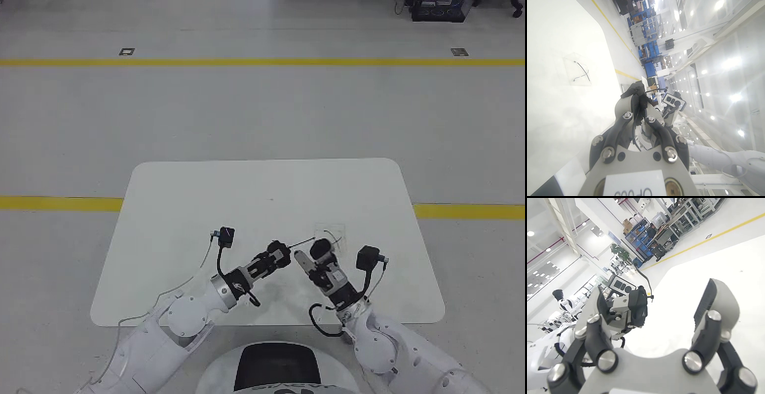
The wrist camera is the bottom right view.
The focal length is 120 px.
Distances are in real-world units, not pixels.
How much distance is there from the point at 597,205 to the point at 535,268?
15.289 ft

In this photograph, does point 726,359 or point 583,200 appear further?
point 583,200

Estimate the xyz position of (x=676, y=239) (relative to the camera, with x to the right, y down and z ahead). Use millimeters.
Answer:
(1136, -2113, 3906)

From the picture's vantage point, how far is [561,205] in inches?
173.51

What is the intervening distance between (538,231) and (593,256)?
97.07 inches

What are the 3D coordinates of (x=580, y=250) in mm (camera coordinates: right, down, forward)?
(-3767, -2675, 6417)

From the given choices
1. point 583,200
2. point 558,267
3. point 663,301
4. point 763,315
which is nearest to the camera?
point 763,315

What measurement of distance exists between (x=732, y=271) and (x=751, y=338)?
0.232 m

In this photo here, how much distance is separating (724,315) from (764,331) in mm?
244

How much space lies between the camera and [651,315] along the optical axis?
0.602 metres

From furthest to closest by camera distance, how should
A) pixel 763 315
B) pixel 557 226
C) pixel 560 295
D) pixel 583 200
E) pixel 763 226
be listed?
pixel 557 226, pixel 583 200, pixel 560 295, pixel 763 226, pixel 763 315

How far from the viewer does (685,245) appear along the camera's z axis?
2.986m

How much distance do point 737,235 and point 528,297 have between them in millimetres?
8461

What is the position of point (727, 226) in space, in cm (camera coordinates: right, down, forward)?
(155.3, -131.1, 190.9)

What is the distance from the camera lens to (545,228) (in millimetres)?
5455

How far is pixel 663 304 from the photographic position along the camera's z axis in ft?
1.908

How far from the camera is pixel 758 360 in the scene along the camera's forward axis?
0.214 m

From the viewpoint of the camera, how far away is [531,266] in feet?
19.425

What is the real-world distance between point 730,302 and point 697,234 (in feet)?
11.419

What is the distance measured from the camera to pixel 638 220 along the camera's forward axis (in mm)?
4249

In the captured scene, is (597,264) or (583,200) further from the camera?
(597,264)

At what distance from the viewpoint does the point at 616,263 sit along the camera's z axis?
619.9 centimetres

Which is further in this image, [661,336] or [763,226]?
[763,226]
